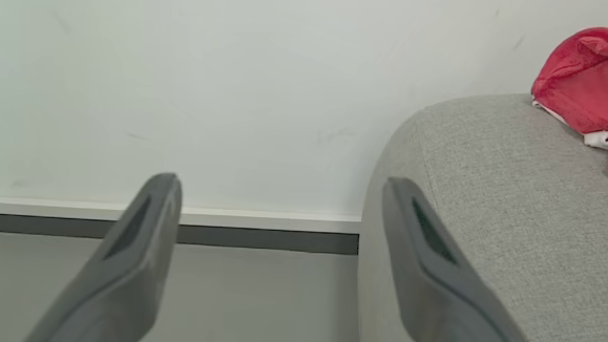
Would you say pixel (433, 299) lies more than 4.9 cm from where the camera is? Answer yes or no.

Yes

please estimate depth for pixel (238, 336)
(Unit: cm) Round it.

About 67 cm

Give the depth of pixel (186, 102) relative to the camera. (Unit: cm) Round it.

About 68 cm

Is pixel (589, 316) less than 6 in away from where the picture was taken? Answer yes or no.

No

